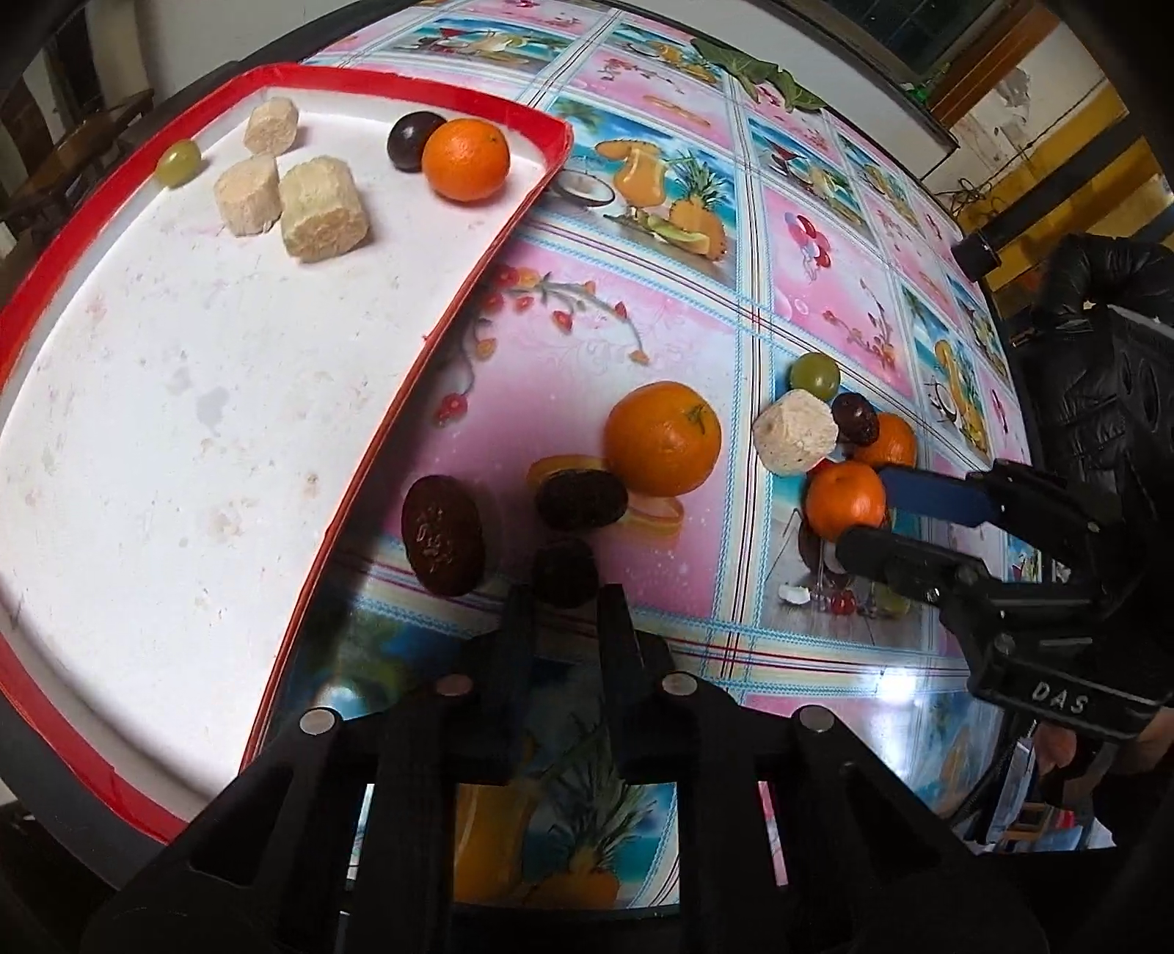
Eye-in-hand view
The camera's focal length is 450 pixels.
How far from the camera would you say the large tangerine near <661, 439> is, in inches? roughly 4.9 inches
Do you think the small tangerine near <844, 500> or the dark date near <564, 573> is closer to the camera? the dark date
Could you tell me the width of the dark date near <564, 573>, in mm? roughly 19 millimetres
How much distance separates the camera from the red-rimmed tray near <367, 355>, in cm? roughly 13.3 centimetres
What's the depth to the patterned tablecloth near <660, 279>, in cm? roughly 18.0 centimetres
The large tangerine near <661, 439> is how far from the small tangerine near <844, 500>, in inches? roughly 3.3 inches
